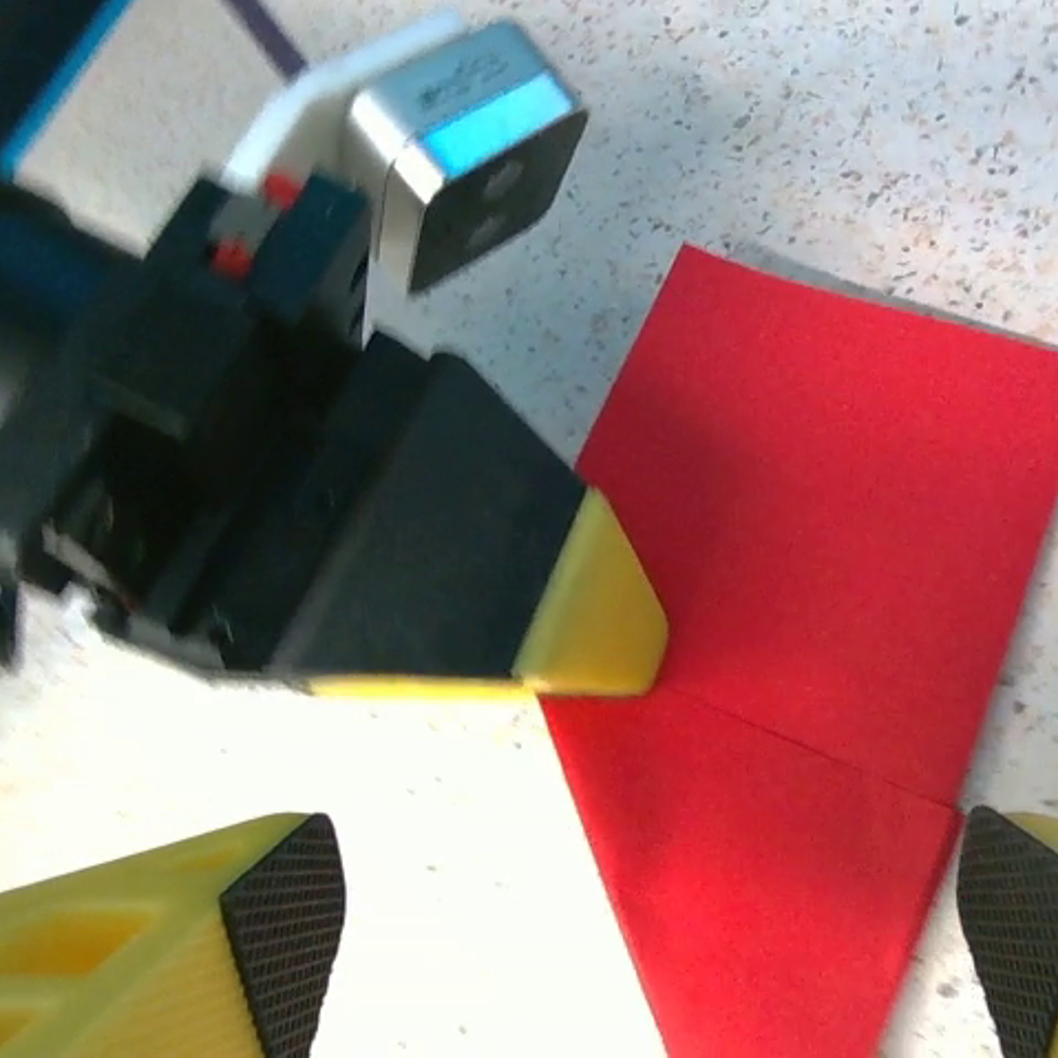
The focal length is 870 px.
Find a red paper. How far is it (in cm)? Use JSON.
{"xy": [829, 471], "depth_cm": 19.5}
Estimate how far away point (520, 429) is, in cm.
14.5
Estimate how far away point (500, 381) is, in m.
0.263
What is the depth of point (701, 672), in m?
0.185
